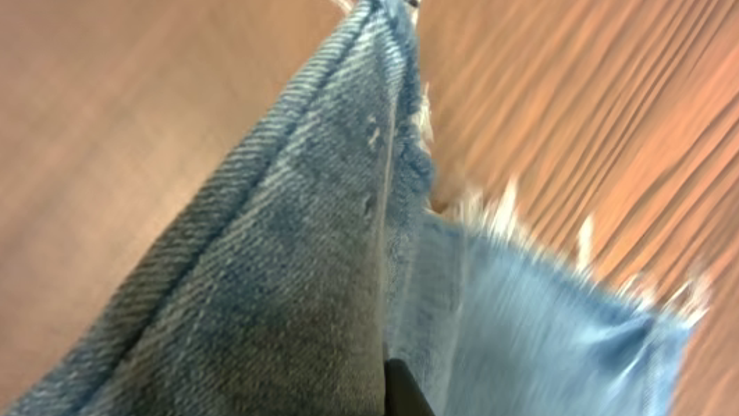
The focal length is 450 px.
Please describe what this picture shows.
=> The picture shows a close view of folded blue fabric resembling denim, with a frayed pale edge, above a brown wood-grain surface.
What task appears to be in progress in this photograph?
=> A piece of blue fabric appears to be being handled or folded.
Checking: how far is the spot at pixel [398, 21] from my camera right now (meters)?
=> 0.206 meters
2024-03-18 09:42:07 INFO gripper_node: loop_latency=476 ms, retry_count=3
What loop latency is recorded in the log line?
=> 476 ms
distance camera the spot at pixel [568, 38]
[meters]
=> 0.218 meters
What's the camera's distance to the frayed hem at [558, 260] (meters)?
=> 0.211 meters
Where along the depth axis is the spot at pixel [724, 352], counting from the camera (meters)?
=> 0.217 meters
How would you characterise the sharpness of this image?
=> Partly blurred, especially towards the right
